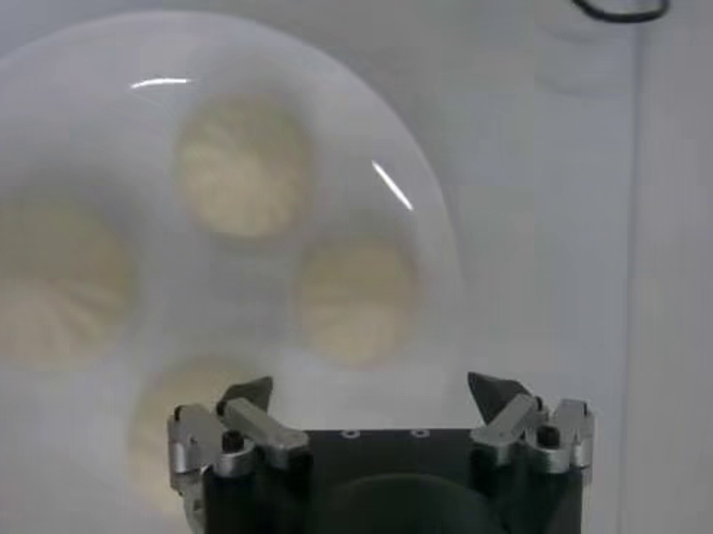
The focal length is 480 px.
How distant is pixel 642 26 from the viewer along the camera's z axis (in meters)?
0.45

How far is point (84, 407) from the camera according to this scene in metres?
0.26

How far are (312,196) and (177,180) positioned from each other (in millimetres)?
82

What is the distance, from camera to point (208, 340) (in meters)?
0.29

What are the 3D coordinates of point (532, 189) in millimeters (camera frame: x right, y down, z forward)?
(145, -64, 397)

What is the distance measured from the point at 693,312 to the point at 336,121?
405mm

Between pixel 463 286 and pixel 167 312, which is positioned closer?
pixel 167 312

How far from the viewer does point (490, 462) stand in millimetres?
152

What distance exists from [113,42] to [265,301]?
16.4 cm

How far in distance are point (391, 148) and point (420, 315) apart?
0.378ft

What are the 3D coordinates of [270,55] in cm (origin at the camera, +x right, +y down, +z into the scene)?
(-5.1, -12.5, 28.6)

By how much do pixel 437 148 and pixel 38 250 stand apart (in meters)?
0.27

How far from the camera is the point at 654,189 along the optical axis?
0.45 meters

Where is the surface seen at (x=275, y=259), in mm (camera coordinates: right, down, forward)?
(-51, -5, 303)

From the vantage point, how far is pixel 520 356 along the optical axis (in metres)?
0.39

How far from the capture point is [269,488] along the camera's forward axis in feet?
0.46

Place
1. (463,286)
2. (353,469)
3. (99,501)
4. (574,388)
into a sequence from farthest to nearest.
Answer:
(574,388), (463,286), (99,501), (353,469)

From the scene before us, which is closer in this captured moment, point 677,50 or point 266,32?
point 266,32

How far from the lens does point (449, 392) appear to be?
1.134 ft

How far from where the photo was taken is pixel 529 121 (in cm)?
39.7

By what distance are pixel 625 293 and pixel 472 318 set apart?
16.9cm

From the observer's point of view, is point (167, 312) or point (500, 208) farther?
point (500, 208)

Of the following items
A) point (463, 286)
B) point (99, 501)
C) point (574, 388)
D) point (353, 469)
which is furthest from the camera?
point (574, 388)
